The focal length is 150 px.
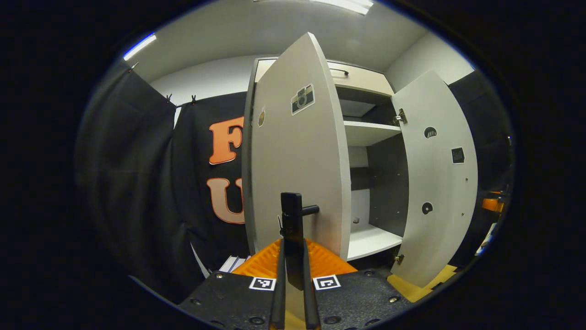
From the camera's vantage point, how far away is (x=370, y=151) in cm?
20.8

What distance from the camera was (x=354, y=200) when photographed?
20.5cm

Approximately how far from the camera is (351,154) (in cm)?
21.1

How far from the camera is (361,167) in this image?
21.0 cm

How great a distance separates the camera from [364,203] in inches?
8.10

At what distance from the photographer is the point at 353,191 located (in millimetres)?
206

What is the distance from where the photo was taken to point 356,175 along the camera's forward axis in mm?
208
